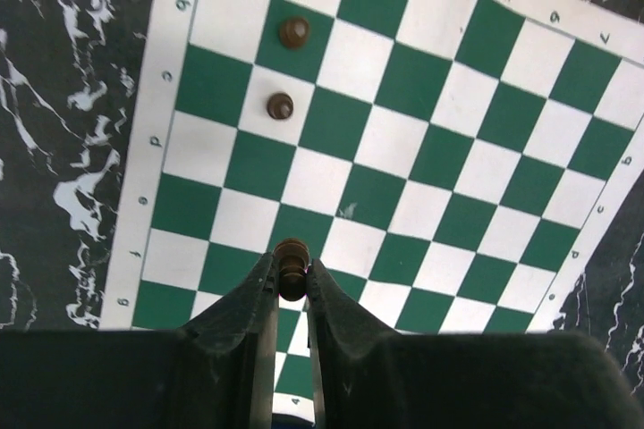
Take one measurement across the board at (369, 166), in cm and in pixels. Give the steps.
Physical size ≈ 34.7 cm
Edge pixels: (127, 166), (642, 166)
Apparent size = 642 - 127 = 515 px
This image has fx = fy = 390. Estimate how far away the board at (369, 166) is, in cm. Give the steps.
Distance from the camera = focal length × physical size / apparent size = 390 × 34.7 / 515 = 26.3 cm
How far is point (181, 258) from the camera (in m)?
0.25
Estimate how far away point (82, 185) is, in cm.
22.7
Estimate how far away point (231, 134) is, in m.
0.23
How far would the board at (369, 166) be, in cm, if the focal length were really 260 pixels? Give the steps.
Distance from the camera = focal length × physical size / apparent size = 260 × 34.7 / 515 = 17.5 cm
